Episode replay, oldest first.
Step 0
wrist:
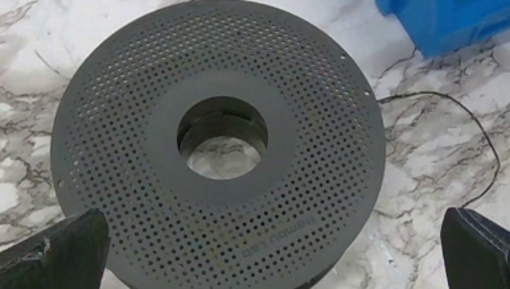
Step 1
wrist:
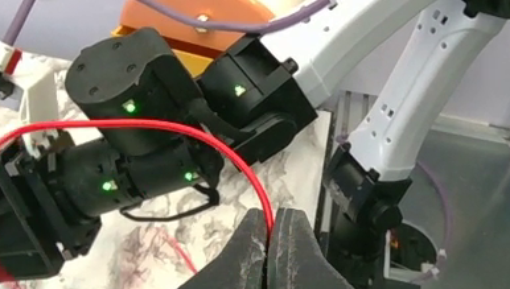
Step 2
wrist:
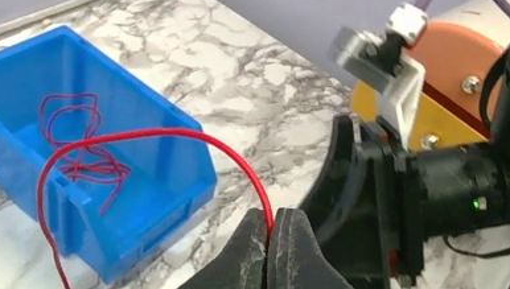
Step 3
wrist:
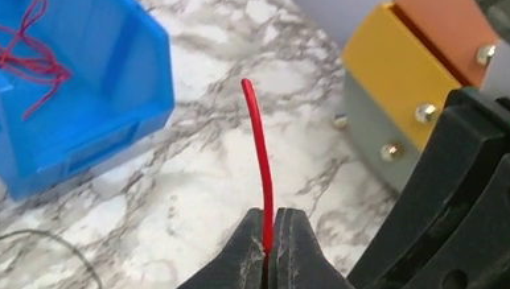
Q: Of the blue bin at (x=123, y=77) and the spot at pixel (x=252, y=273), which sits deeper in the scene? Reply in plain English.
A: The blue bin at (x=123, y=77) is further away.
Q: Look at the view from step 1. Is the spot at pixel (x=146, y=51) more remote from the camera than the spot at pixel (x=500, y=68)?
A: No
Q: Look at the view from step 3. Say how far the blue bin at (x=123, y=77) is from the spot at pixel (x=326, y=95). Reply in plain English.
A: Estimated: 28.1cm.
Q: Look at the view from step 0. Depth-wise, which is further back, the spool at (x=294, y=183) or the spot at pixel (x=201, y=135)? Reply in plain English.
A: It would be the spot at pixel (x=201, y=135).
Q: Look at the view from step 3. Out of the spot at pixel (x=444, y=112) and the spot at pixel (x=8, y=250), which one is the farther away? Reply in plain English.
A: I think the spot at pixel (x=8, y=250).
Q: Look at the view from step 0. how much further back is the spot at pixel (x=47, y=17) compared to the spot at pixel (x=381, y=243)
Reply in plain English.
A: Depth difference is 6.5cm.
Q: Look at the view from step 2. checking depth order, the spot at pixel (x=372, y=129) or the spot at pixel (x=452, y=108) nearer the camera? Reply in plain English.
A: The spot at pixel (x=372, y=129) is nearer the lens.
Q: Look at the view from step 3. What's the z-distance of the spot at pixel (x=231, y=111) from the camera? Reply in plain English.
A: I'd estimate 62.9cm.
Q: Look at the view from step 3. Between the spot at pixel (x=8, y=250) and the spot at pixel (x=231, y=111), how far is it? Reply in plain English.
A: It's about 27.2cm.
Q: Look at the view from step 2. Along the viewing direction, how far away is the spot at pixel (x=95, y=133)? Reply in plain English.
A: It's roughly 68.0cm from the lens.
